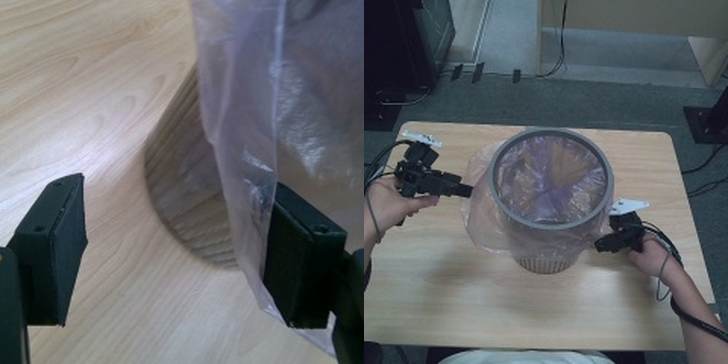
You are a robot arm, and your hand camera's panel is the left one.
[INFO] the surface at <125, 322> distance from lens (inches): 9.3
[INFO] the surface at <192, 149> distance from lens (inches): 9.3
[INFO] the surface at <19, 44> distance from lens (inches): 11.1
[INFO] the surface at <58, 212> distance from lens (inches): 3.1
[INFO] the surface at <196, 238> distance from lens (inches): 10.6
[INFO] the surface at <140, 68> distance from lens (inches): 13.3
